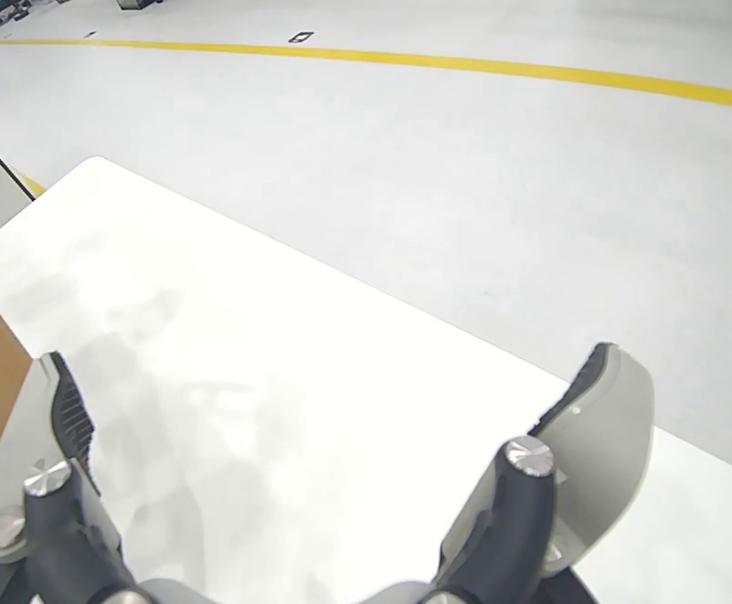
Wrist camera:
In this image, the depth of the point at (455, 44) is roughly 1.86m.
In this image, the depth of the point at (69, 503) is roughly 0.07m.
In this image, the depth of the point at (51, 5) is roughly 2.65m.
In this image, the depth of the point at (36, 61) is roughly 2.22m.
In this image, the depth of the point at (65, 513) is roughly 0.07m.
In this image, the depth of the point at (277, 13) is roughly 2.12m.
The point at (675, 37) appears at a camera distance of 1.71m.
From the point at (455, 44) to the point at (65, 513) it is 2.15m.
